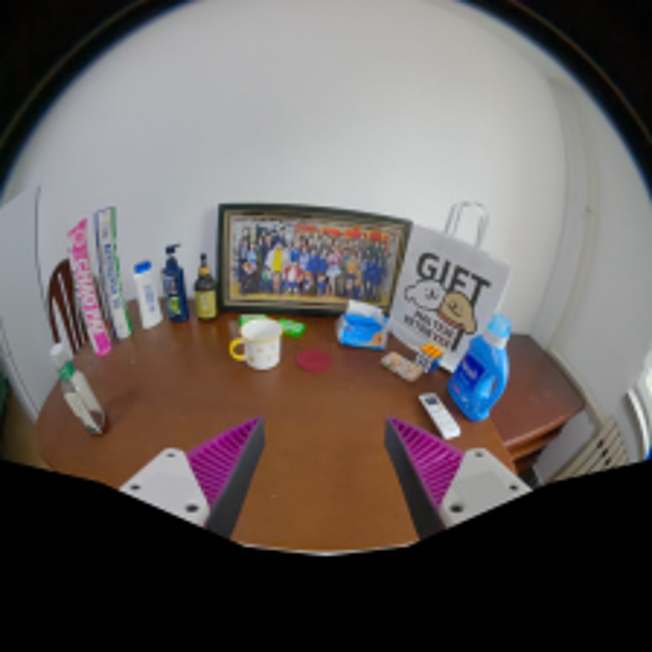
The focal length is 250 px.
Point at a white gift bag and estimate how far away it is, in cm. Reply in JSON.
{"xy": [449, 289], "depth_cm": 59.7}
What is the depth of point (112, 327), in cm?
59.3
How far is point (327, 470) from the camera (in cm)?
38.3
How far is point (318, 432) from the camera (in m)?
0.452
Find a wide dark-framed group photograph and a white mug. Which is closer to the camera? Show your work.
Wide dark-framed group photograph: pixel (269, 257), depth: about 74.3 cm
White mug: pixel (263, 342), depth: about 53.0 cm
Compare the depths: 53.0 < 74.3
Answer: white mug
